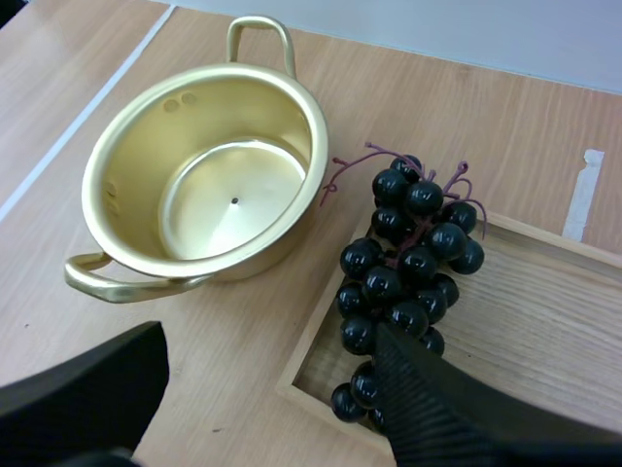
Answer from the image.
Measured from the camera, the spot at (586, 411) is 0.204m away.
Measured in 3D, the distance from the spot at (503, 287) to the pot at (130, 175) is 0.269m.
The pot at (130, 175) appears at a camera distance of 0.277m.
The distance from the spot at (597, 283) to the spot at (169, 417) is 0.283m.
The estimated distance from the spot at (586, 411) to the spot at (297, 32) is 0.386m.
